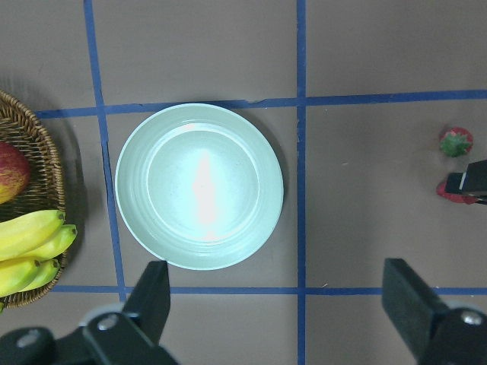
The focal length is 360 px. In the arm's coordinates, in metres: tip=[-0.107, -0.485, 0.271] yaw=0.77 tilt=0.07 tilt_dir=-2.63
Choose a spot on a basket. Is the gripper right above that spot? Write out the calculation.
Basket: pixel (23, 131)
Spot straight below the gripper: (278, 174)
Gap right in the image ≈ -0.311 m
Gap up in the image ≈ 0.052 m
Image right, in the arm's axes = (cos(yaw), sin(yaw)) = (cos(0.77), sin(0.77)) = (0.718, 0.696)
Image up, in the arm's axes = (-sin(yaw), cos(yaw)) = (-0.696, 0.718)
Move = gap right × image right + gap up × image up = -0.311 × (0.718, 0.696) + 0.052 × (-0.696, 0.718) = (-0.259, -0.179) m
Goal = tip + move = (-0.107, -0.485) + (-0.259, -0.179) = (-0.366, -0.664) m
Distance to move = √((-0.259)² + (-0.179)²) = 0.315 m
Lined up (within 0.02 m)? 0.315 ≥ 0.02, so no
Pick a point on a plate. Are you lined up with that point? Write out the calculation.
Plate: pixel (198, 176)
Spot straight below the gripper: (278, 174)
Gap right in the image ≈ -0.095 m
Gap up in the image ≈ -0.005 m
Image right, in the arm's axes = (cos(yaw), sin(yaw)) = (cos(0.77), sin(0.77)) = (0.718, 0.696)
Image up, in the arm's axes = (-sin(yaw), cos(yaw)) = (-0.696, 0.718)
Move = gap right × image right + gap up × image up = -0.095 × (0.718, 0.696) + (-0.005) × (-0.696, 0.718) = (-0.065, -0.070) m
Goal = tip + move = (-0.107, -0.485) + (-0.065, -0.070) = (-0.172, -0.555) m
Distance to move = √((-0.065)² + (-0.070)²) = 0.096 m
Lined up (within 0.02 m)? 0.096 ≥ 0.02, so no
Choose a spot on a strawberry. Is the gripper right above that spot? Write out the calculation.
Strawberry: pixel (457, 140)
Spot straight below the gripper: (278, 174)
Gap right in the image ≈ 0.189 m
Gap up in the image ≈ 0.037 m
Image right, in the arm's axes = (cos(yaw), sin(yaw)) = (cos(0.77), sin(0.77)) = (0.718, 0.696)
Image up, in the arm's axes = (-sin(yaw), cos(yaw)) = (-0.696, 0.718)
Move = gap right × image right + gap up × image up = 0.189 × (0.718, 0.696) + 0.037 × (-0.696, 0.718) = (0.110, 0.158) m
Goal = tip + move = (-0.107, -0.485) + (0.110, 0.158) = (0.003, -0.327) m
Distance to move = √(0.110² + 0.158²) = 0.193 m
Lined up (within 0.02 m)? 0.193 ≥ 0.02, so no
